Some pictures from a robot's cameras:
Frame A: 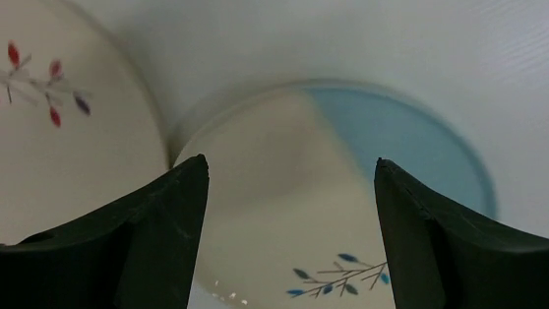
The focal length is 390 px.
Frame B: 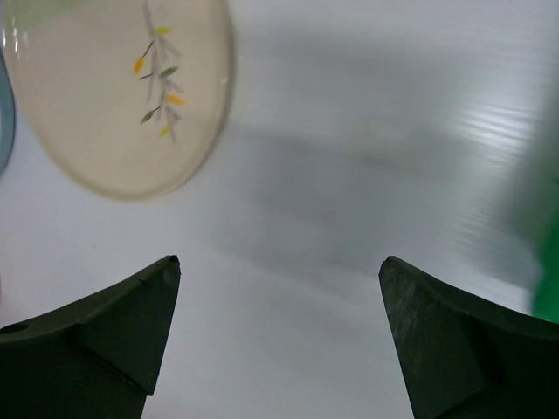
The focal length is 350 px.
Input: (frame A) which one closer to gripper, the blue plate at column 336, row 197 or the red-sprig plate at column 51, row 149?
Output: blue plate
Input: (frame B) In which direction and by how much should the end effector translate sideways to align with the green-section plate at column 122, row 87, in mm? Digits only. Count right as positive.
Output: -118
